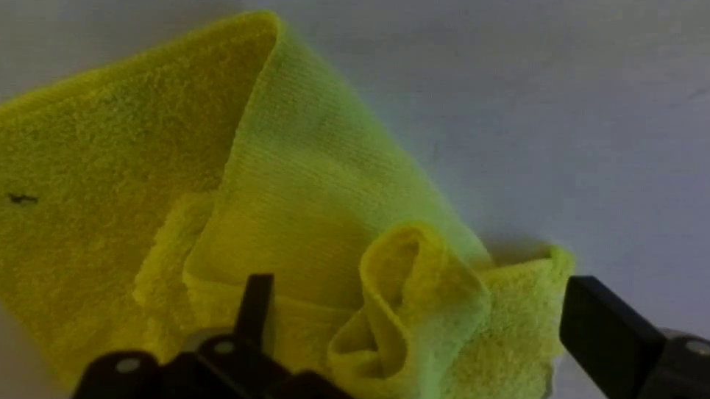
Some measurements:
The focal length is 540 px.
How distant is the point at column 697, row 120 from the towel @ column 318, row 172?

about 13.7 cm

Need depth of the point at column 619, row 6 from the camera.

about 18.1 cm

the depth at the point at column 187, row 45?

about 17.7 cm

